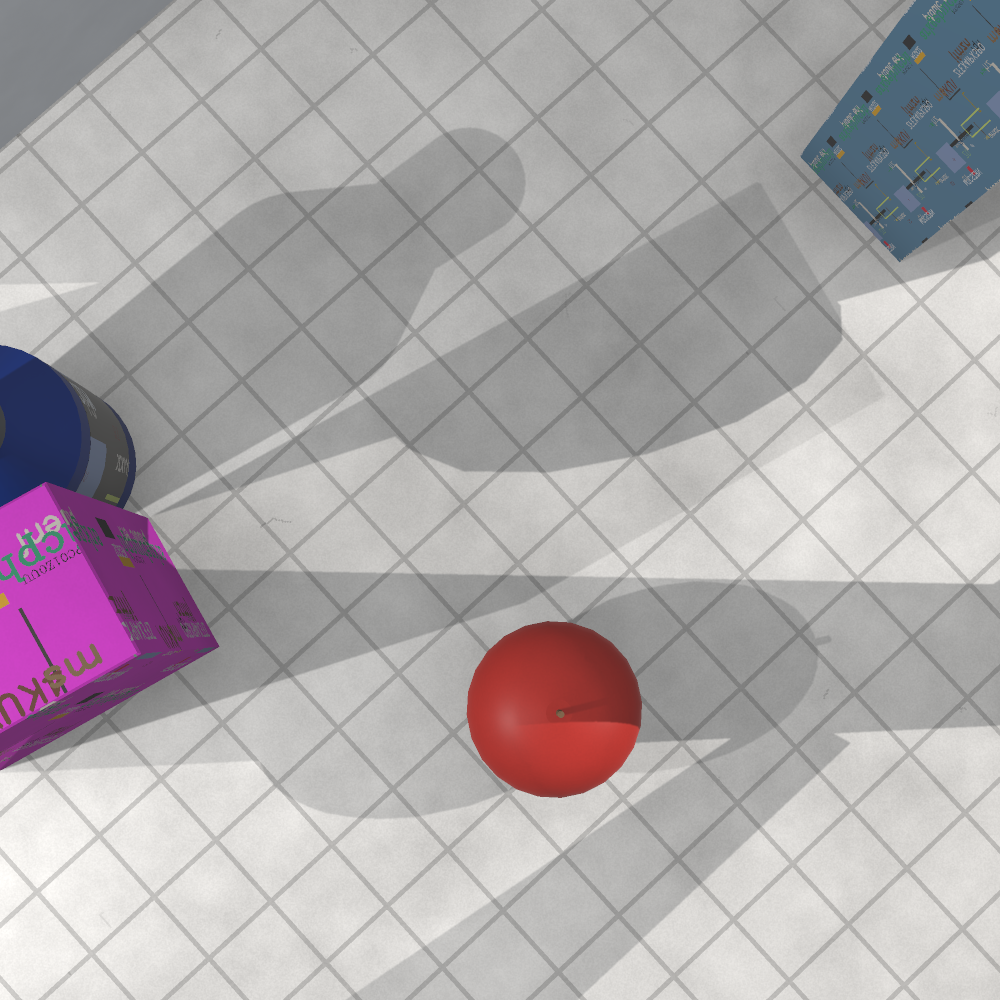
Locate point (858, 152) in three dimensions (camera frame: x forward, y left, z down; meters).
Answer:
(0.631, -0.139, -0.135)

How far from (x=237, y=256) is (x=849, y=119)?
0.825ft

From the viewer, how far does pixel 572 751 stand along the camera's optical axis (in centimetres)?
60.1

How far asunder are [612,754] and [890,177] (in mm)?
245

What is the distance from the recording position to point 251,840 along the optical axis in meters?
0.65

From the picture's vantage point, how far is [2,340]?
2.188 ft

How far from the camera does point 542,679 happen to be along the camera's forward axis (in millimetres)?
602

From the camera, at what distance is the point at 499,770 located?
615 mm

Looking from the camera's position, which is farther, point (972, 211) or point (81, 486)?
point (972, 211)

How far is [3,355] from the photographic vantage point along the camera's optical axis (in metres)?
0.56

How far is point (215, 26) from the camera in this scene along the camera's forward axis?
68.0 cm

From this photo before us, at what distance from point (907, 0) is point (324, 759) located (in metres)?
0.40

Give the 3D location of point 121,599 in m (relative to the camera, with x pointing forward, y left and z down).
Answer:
(0.510, 0.119, 0.031)

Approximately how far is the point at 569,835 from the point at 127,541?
21.6cm

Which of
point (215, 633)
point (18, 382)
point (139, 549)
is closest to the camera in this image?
point (18, 382)

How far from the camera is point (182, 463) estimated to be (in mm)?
665

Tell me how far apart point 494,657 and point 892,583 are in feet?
0.57

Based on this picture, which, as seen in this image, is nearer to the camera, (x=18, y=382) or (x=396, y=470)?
(x=18, y=382)

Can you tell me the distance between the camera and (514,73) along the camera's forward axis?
0.68 meters

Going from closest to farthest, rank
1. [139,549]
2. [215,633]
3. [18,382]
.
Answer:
[18,382], [139,549], [215,633]

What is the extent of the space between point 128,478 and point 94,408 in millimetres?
54

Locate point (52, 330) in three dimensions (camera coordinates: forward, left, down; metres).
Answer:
(0.668, 0.184, -0.070)
